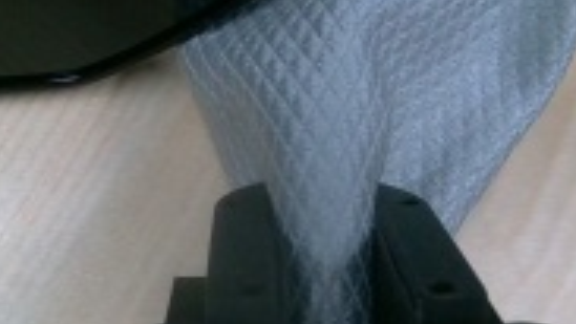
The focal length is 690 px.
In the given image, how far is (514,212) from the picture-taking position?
136 mm

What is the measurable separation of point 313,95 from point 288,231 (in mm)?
17

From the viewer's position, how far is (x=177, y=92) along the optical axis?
0.125m

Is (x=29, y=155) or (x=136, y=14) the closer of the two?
(x=136, y=14)

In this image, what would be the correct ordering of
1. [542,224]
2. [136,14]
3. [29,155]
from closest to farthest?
[136,14], [29,155], [542,224]

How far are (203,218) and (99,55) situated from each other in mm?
33

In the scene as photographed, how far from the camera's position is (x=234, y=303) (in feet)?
0.230

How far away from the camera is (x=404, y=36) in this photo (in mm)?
93

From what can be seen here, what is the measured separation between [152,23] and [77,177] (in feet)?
0.112

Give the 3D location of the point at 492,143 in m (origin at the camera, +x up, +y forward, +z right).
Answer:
(0.003, 0.109, 0.032)

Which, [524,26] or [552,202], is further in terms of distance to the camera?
[552,202]

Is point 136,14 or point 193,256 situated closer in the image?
point 136,14

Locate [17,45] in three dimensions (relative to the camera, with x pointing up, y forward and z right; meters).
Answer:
(0.018, 0.107, -0.043)

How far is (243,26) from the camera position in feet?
0.290

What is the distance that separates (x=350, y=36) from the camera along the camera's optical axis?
87mm

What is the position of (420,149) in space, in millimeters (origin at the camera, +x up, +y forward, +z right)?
(2, 103, 19)

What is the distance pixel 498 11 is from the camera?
10.1 centimetres

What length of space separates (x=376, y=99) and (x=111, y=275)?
5.6cm

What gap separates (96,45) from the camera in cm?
11.2

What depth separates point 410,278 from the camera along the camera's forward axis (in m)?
0.073

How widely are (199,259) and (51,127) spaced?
35 mm

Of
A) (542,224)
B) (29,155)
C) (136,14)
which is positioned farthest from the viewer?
(542,224)
